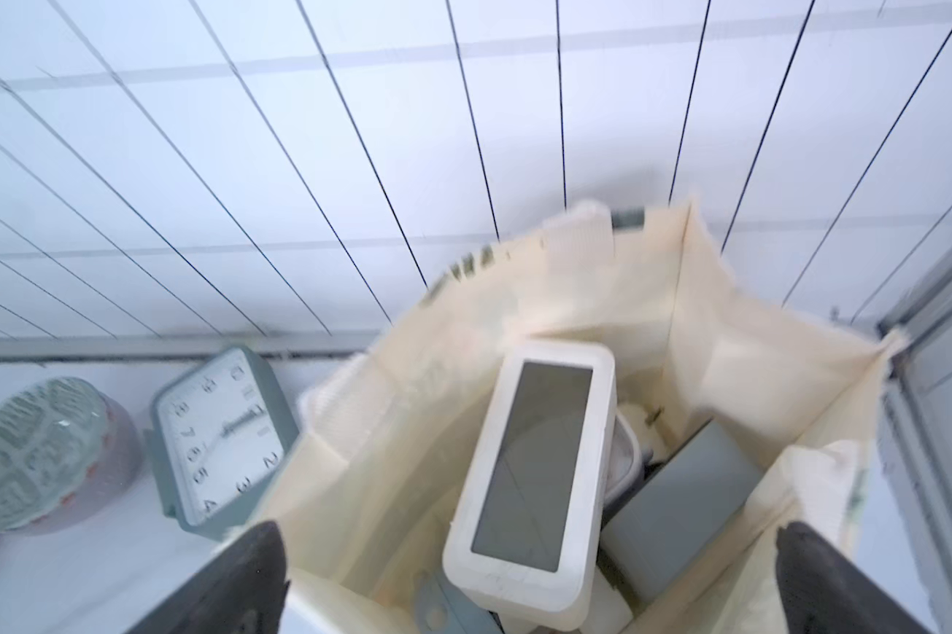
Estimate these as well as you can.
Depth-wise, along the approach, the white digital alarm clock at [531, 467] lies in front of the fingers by 12.0 cm.
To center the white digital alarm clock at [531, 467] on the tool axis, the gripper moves 0.2 cm to the left and 11.0 cm down.
